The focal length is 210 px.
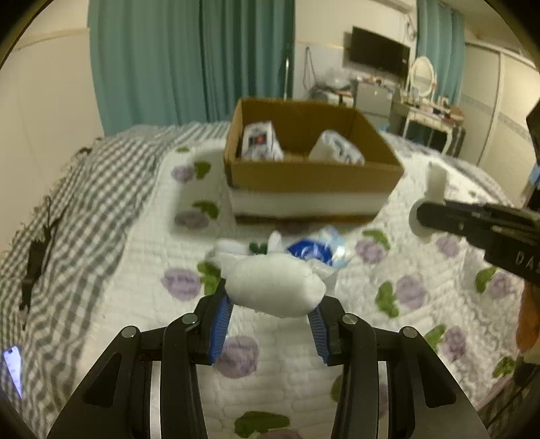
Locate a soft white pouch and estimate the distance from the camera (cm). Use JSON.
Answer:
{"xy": [275, 290], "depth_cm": 8.8}

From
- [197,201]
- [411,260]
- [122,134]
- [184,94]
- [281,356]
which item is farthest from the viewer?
[184,94]

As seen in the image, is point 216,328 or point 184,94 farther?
point 184,94

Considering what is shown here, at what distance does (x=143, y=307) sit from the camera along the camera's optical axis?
0.563 feet

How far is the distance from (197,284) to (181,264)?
31 millimetres

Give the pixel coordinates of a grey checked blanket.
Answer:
(68,209)

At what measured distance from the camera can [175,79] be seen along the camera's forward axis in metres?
1.099

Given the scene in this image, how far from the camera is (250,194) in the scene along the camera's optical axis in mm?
229

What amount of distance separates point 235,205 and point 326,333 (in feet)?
0.651

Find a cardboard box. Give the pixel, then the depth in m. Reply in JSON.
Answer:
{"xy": [317, 176], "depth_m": 0.212}

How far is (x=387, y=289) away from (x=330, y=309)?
0.171 m

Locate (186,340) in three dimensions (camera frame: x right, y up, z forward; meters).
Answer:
(-0.029, -0.041, 0.063)

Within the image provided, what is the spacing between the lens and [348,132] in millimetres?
348

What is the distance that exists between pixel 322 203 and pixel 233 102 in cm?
210.6

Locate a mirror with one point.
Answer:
(422, 78)

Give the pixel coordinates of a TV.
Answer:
(380, 51)

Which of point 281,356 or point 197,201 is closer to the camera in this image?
point 281,356

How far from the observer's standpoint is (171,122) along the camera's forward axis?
1.189 metres

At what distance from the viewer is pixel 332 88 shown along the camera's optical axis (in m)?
1.471

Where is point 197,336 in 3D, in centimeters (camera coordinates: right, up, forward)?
(-2.7, -4.3, 7.0)

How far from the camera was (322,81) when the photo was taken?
5.473 feet

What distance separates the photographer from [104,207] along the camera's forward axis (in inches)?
8.89
